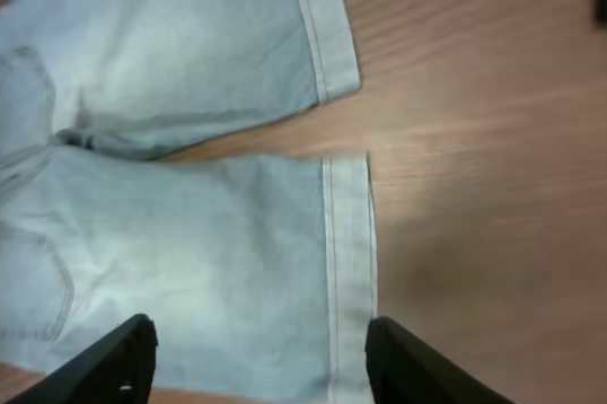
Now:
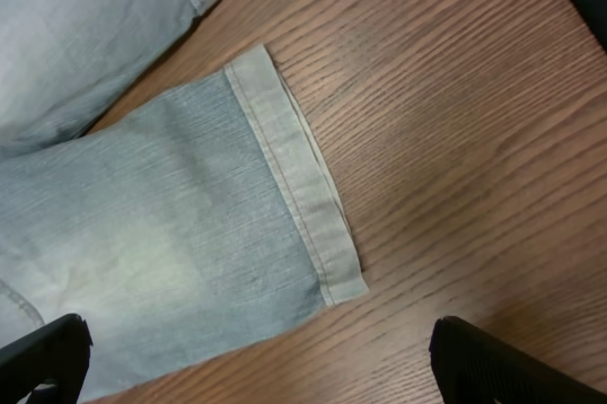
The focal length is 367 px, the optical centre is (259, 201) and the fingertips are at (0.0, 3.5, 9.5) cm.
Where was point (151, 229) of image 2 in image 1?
[199, 263]
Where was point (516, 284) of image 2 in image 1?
out of view
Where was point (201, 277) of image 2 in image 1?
[227, 324]
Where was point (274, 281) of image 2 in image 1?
[290, 360]
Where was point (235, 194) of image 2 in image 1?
[286, 270]
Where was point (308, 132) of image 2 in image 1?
[373, 247]
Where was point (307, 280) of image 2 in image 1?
[319, 373]
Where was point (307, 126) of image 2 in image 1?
[374, 241]
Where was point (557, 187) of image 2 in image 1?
out of view
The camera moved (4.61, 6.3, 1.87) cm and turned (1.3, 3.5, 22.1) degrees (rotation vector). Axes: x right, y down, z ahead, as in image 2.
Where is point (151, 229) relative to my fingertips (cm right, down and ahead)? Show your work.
Same point in image 1: (199, 263)
Lens distortion: small
Corrected for the turn = (199, 263) rotated by (-1.3, -3.5, -22.1) degrees = (206, 295)
Shift in y = 295 − 229 = 66 px
Pixels from centre = 295 − 201 = 94 px
Depth = (focal length × move down − pixels from centre × move ahead) ÷ shift = (367 × 6.3 − 94 × 1.87) ÷ 66 = (2312.1 − 175.78) ÷ 66 = 2136.32 ÷ 66 = 32.4 cm
Right of the camera = (x − centre x) × depth ÷ focal length = (151 − 259) × 32.4 ÷ 367 = -9.5 cm
Down from the camera = (y − centre y) × depth ÷ focal length = (229 − 201) × 32.4 ÷ 367 = 2.5 cm
Offset = (right, down, depth) − fingertips = (-9.5, 2.5, 32.4) − (0.0, 3.5, 9.5) = (-9.5, -1.0, 22.9) cm
Between the fingers? no
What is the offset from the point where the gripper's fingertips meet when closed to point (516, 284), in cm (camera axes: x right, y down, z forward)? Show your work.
Same point in image 1: out of view, so can't triangulate
Estimated depth ≈ 25.2 cm
Right of the camera ≈ 17.8 cm
Down from the camera ≈ 5.8 cm
Offset = (right, down, depth) − fingertips = (17.8, 5.8, 25.2) − (0.0, 3.5, 9.5) = (17.8, 2.3, 15.7) cm
Between the fingers? no
